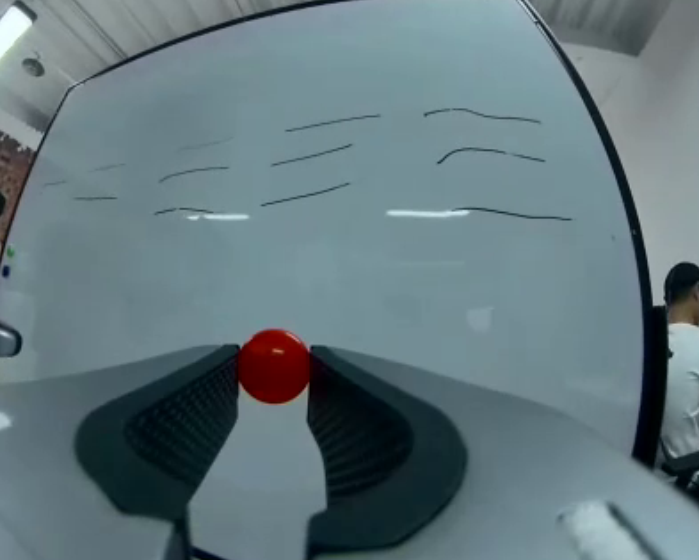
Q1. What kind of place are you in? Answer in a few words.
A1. Indoors, facing a whiteboard

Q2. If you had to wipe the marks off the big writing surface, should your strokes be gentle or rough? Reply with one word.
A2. Gentle

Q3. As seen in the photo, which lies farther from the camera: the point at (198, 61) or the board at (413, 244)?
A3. The point at (198, 61).

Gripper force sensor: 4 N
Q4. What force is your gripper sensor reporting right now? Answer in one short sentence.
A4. My gripper force sensor reads 4 N.

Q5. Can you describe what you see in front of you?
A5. A large whiteboard with several rows of short, dark, hand-drawn lines fills most of the view. In front of it, a shiny red ball sits between the tips of my two dark gripper fingers. At the right edge, someone in a dark cap and a white top is partly visible.

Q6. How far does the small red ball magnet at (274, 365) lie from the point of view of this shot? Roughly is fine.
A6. 0.11 m.

